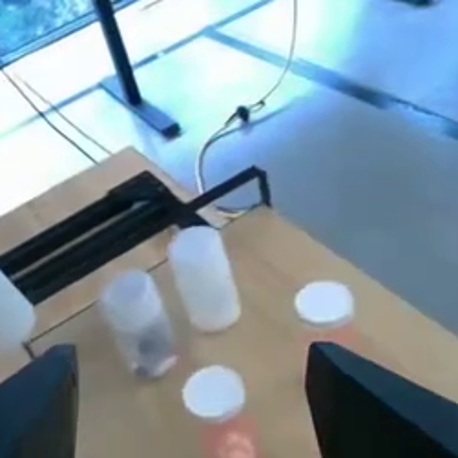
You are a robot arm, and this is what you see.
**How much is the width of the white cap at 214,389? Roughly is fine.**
3 cm.

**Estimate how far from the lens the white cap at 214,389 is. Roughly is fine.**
26 cm.

